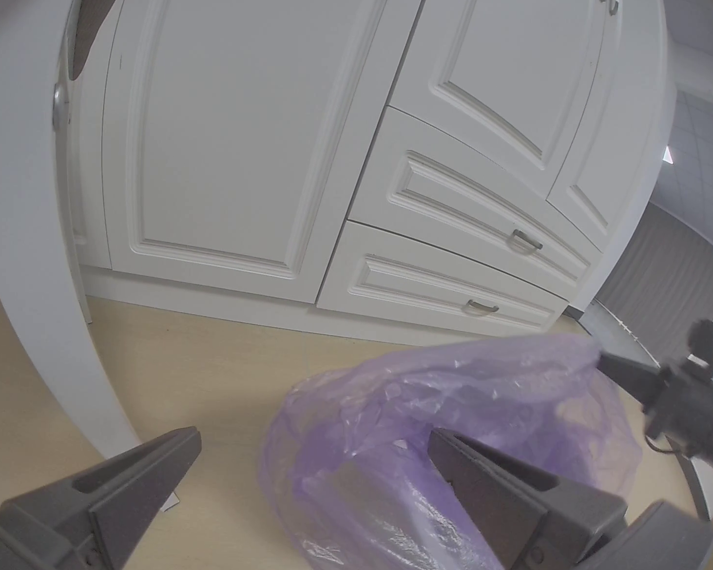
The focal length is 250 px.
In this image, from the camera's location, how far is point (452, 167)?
397mm

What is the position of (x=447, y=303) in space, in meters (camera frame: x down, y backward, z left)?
(0.039, -0.572, -0.209)

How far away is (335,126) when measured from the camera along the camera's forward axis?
327 mm

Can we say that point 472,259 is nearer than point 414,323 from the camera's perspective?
Yes

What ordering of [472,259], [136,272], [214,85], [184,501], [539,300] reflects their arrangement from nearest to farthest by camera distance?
[184,501] → [214,85] → [136,272] → [472,259] → [539,300]

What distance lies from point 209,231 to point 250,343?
22.3 centimetres

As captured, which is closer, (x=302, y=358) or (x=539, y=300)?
(x=302, y=358)

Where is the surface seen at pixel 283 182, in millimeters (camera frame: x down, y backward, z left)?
(-154, -352, 103)

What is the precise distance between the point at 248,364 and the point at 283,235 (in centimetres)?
23.4

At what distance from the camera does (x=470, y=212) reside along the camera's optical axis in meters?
0.451

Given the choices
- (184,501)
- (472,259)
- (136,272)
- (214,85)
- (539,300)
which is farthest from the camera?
(539,300)

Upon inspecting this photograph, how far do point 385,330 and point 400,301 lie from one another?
0.287 feet

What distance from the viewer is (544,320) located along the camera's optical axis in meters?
0.722

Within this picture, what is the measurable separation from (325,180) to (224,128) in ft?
0.536

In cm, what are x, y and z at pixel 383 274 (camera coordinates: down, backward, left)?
(-2.0, -48.5, -5.1)

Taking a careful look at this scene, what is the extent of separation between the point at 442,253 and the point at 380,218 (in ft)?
0.496

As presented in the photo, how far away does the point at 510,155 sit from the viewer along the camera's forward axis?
40.6 cm

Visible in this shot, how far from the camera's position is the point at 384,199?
0.403 metres

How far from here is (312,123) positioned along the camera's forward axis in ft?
1.039

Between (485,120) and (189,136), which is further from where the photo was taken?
(485,120)

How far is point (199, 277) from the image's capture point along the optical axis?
39.6cm

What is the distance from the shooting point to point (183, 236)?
351 mm

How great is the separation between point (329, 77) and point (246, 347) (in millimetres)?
462
